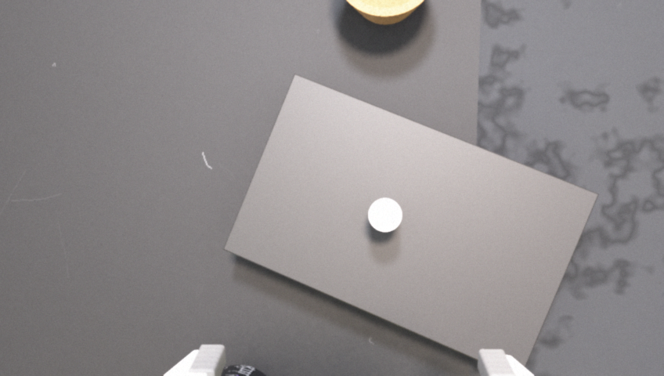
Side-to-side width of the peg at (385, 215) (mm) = 14 mm
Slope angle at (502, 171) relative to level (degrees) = 0 degrees
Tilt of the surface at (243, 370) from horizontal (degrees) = 88 degrees
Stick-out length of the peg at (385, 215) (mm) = 23 mm
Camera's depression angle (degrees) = 84 degrees
